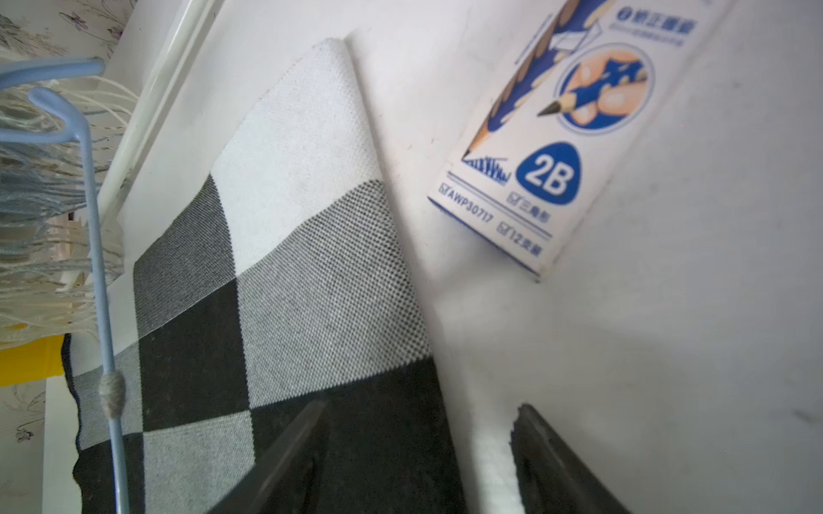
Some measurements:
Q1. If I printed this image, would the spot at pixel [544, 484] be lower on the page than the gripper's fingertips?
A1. Yes.

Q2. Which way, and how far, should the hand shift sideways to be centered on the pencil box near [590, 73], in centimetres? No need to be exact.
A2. Right: 5cm.

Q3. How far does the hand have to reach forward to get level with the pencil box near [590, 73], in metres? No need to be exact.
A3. 0.03m.

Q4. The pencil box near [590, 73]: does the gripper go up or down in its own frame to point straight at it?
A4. Up.

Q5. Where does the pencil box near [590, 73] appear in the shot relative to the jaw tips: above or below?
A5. Above.

